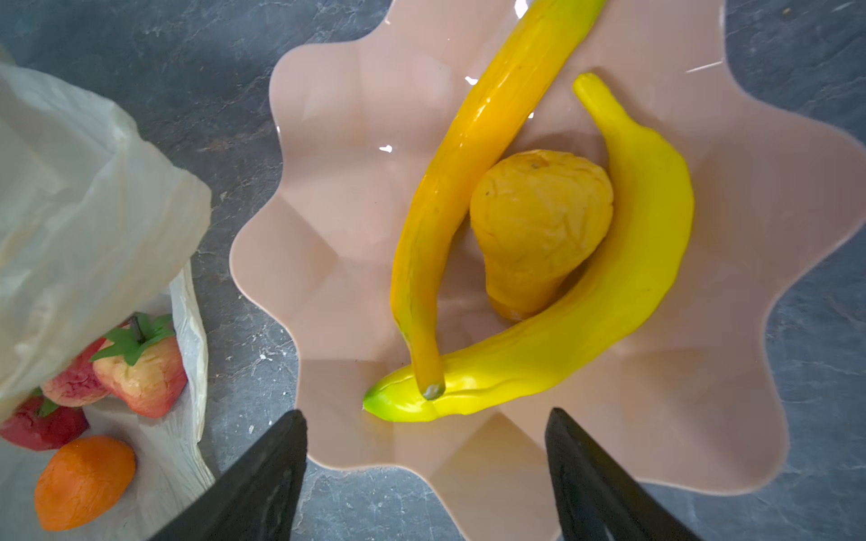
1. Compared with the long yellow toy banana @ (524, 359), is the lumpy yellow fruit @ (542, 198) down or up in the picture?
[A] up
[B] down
A
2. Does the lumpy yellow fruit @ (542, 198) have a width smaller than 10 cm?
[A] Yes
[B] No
A
